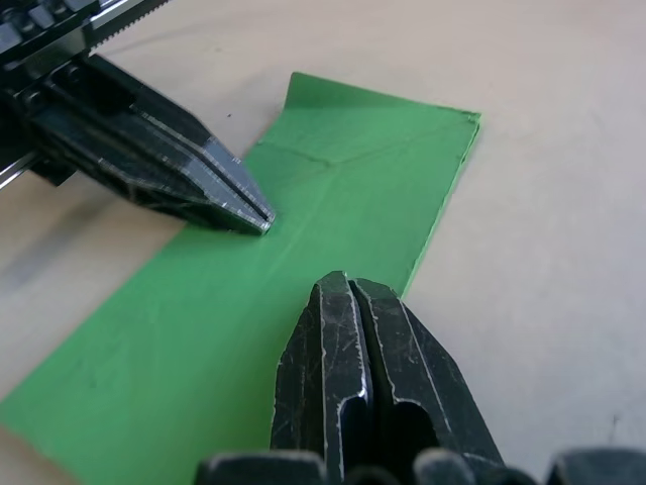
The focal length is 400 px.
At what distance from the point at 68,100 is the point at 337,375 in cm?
11.1

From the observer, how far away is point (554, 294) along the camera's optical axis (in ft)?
0.329

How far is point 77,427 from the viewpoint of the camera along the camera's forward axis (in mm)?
92

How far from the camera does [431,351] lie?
6.8 centimetres

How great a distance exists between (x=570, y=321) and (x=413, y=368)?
5.6cm

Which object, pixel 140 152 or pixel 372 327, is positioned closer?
pixel 372 327

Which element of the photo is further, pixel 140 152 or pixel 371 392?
pixel 140 152

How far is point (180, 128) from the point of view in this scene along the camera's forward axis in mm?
116

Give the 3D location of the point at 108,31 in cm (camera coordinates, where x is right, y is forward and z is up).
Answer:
(-6.5, 11.7, 6.3)

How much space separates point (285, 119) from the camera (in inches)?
6.05

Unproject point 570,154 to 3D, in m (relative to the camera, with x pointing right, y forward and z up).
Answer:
(0.080, 0.127, 0.028)

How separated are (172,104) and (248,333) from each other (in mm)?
73

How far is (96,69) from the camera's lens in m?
0.117

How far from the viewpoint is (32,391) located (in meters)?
0.099

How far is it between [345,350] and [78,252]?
0.106 meters

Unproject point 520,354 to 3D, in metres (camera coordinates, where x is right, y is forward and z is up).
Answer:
(0.047, 0.092, -0.027)

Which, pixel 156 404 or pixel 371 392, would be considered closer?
pixel 371 392

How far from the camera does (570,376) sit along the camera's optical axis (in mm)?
88

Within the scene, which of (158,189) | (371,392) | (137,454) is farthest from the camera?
(158,189)

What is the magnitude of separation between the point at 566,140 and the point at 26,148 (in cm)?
17.1

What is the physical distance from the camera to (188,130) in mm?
116

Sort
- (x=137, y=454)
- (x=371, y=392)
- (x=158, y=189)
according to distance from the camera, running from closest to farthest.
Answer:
(x=371, y=392)
(x=137, y=454)
(x=158, y=189)

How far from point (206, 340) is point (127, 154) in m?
0.058
